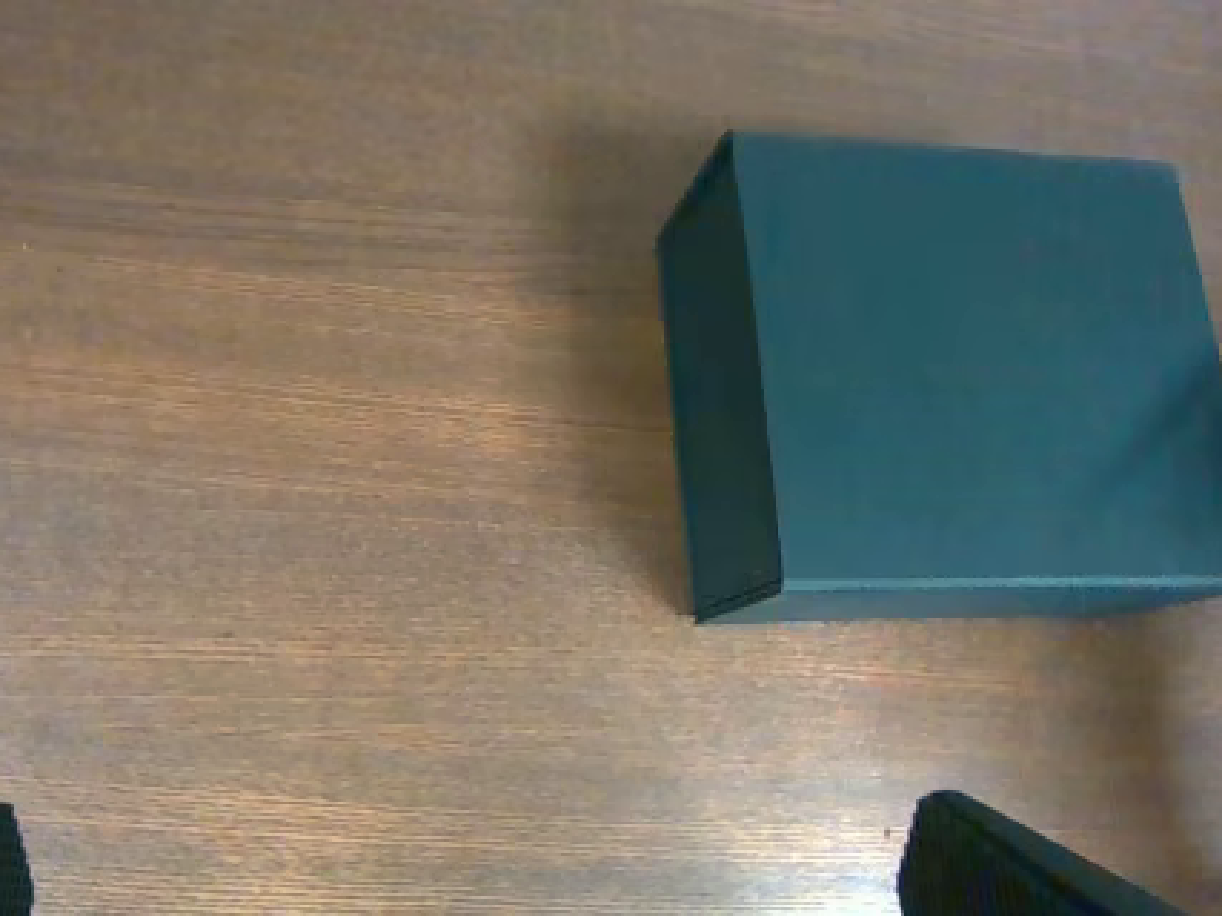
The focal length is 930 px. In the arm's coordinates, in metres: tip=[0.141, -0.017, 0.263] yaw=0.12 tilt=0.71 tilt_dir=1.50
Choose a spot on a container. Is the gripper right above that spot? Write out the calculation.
Container: at (971, 376)
Going straight down, the gripper lands at: (355, 772)
Offset right in the image ≈ 0.222 m
Offset up in the image ≈ 0.147 m
Image right, in the arm's axes = (cos(yaw), sin(yaw)) = (cos(0.12), sin(0.12)) = (0.993, 0.120)
Image up, in the arm's axes = (-sin(yaw), cos(yaw)) = (-0.120, 0.993)
Move = offset right * image right + offset up * image up = 0.222 * (0.993, 0.120) + 0.147 * (-0.120, 0.993) = (0.203, 0.173) m
New position = tip + move = (0.141, -0.017) + (0.203, 0.173) = (0.344, 0.156) m
Distance to move = sqrt(0.203^2 + 0.173^2) = 0.267 m
Lined up (within 0.02 m)? 0.267 >= 0.02, so no
